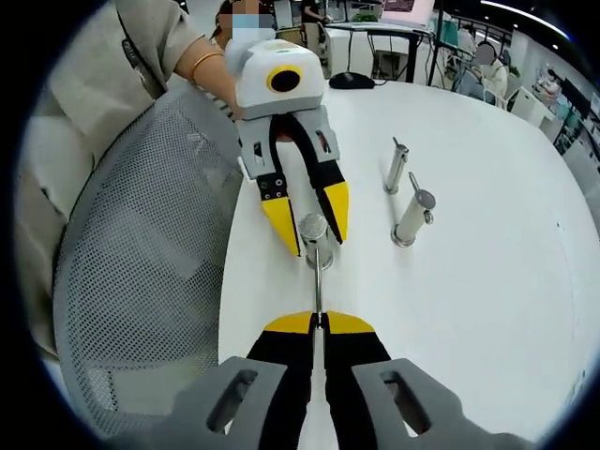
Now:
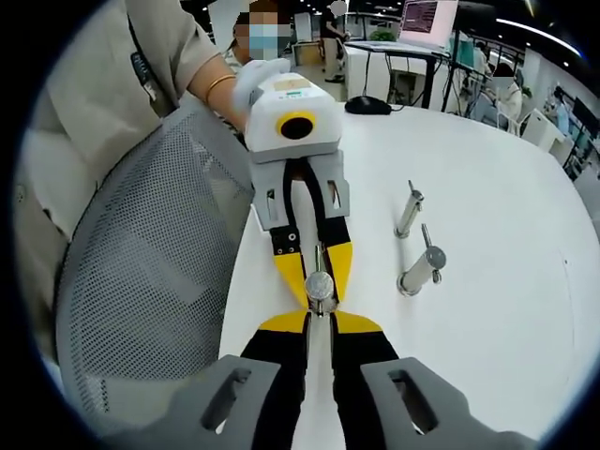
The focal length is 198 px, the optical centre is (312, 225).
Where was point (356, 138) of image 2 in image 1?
[341, 110]
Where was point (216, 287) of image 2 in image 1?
[212, 260]
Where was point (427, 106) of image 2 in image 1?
[410, 82]
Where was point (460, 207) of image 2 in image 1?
[447, 168]
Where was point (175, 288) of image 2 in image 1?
[172, 263]
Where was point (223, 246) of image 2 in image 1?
[217, 218]
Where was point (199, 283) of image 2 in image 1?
[195, 257]
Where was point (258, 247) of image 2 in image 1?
[252, 213]
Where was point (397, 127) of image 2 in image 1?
[381, 99]
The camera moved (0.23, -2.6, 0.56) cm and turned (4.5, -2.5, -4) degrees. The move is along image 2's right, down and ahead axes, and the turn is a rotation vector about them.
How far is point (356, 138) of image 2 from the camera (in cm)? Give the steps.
Same point in image 1: (341, 110)
Lens distortion: too large to triangulate
Depth: about 33.1 cm
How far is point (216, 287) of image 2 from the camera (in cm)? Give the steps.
Same point in image 1: (212, 260)
Lens distortion: too large to triangulate
Depth: about 23.3 cm
